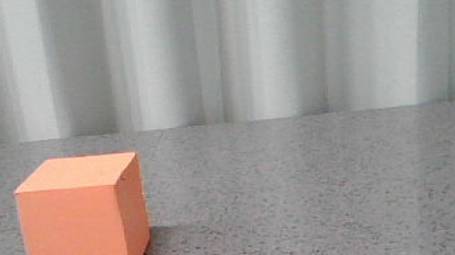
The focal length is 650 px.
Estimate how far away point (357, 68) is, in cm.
69.8
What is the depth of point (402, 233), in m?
0.405
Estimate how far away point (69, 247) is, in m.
0.379
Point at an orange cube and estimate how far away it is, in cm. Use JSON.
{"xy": [82, 218], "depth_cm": 37.3}
